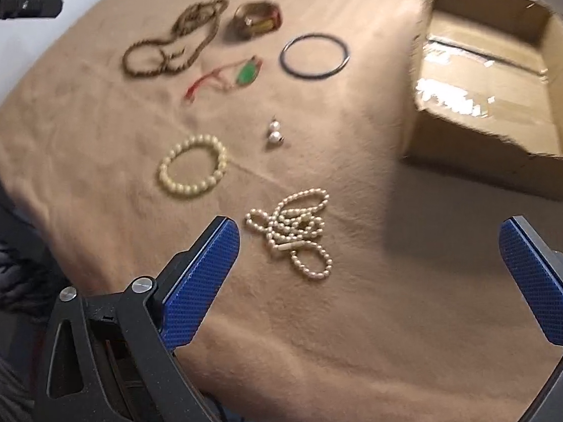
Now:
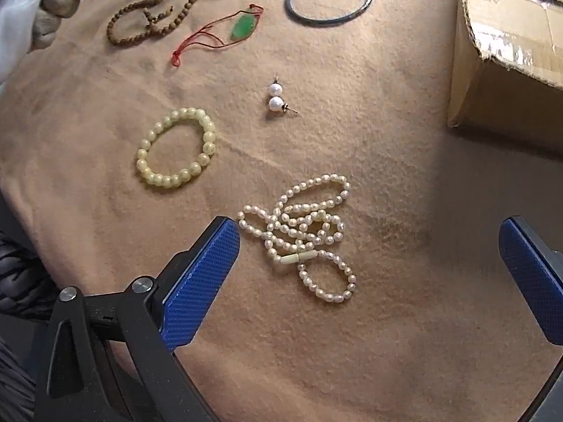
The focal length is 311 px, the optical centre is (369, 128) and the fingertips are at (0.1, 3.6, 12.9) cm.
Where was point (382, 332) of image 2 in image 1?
[351, 302]
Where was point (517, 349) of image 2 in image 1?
[454, 321]
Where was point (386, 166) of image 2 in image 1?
[354, 184]
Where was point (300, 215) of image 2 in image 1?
[292, 216]
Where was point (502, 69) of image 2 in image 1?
[431, 117]
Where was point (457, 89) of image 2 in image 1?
[406, 131]
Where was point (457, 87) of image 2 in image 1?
[406, 130]
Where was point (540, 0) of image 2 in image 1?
[485, 59]
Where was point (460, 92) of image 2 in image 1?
[408, 134]
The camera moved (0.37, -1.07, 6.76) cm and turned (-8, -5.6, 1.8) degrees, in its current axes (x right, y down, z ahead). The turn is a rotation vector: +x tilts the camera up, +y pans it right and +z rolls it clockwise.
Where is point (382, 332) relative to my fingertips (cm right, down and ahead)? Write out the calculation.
Same point in image 1: (351, 302)
Lens distortion: too large to triangulate
Depth ~ 12.4 cm
Right of the camera ~ 0.6 cm
Down from the camera ~ 9.7 cm
From the fingertips = (right, down, depth) - fingertips = (0.6, 9.7, 12.4) - (0.1, 3.6, 12.9) = (0.5, 6.1, -0.5) cm
Is that point where the fingertips would close? no
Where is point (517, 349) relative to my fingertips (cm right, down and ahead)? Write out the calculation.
Same point in image 1: (454, 321)
Lens distortion: too large to triangulate
Depth ~ 11.5 cm
Right of the camera ~ 7.6 cm
Down from the camera ~ 11.3 cm
From the fingertips = (right, down, depth) - fingertips = (7.6, 11.3, 11.5) - (0.1, 3.6, 12.9) = (7.5, 7.7, -1.4) cm
Is that point where the fingertips would close? no
